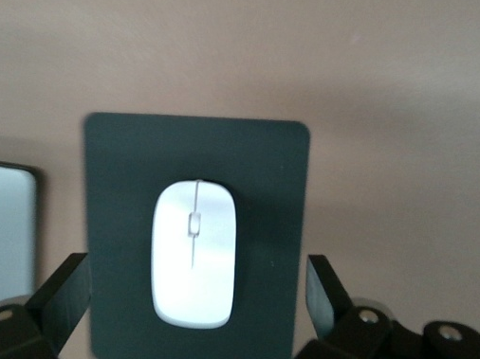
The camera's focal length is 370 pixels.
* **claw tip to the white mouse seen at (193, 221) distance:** 3.5 inches
